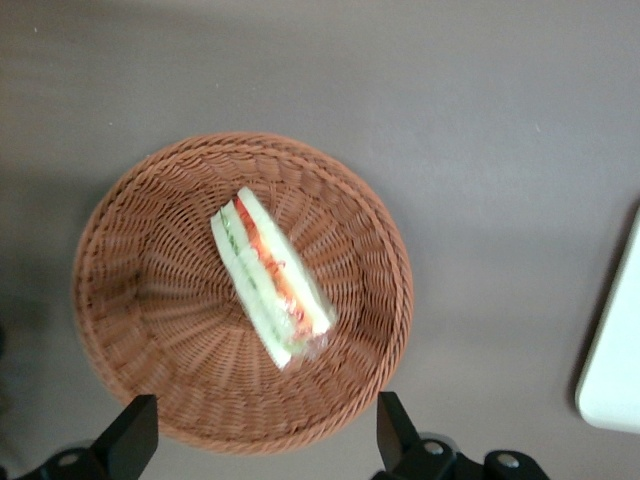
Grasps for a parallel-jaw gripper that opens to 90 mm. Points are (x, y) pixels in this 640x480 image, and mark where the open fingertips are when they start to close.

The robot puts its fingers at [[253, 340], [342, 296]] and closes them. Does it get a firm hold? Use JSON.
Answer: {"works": true}

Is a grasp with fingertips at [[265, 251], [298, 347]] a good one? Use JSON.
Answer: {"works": false, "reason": "finger_hits_object"}

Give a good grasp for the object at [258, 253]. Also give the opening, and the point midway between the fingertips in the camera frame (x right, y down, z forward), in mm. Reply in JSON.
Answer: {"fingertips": [[240, 329], [325, 271]], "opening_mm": 77, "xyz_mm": [-30, 41, 284]}

